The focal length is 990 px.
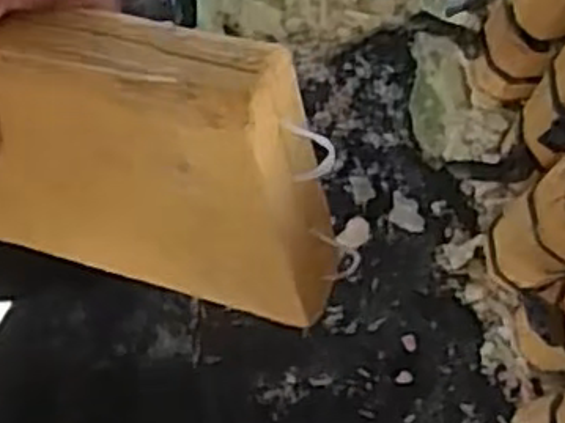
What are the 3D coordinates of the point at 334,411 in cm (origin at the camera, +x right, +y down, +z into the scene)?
(3.1, 11.7, 58.5)

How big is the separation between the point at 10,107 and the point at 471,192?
0.297 meters

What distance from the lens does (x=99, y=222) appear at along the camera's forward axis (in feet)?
1.514

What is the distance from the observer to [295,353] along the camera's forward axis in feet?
1.943

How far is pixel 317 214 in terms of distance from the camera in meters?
0.434

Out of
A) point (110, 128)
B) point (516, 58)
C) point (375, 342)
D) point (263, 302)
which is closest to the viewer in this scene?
point (110, 128)

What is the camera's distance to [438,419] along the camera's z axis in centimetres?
58.2

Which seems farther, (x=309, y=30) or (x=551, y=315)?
(x=309, y=30)

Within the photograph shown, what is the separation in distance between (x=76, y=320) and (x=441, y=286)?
32.71 inches

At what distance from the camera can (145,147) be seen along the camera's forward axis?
0.389 meters

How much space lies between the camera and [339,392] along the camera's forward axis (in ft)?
1.925

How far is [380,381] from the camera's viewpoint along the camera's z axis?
1.923ft

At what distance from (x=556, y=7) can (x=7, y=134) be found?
24.5 centimetres

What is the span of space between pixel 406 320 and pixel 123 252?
0.625 ft

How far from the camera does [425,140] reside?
60.9 centimetres

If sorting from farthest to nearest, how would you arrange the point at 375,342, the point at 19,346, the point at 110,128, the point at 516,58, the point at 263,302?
the point at 19,346
the point at 375,342
the point at 516,58
the point at 263,302
the point at 110,128

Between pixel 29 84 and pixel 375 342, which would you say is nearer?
pixel 29 84

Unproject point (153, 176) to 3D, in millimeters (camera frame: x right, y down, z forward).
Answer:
(-52, -14, 406)

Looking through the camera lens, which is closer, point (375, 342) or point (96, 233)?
point (96, 233)

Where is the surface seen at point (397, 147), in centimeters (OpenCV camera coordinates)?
(7.1, -4.0, 61.0)

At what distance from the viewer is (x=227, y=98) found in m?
0.353

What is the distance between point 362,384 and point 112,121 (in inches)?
10.60

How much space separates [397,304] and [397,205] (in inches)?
2.36
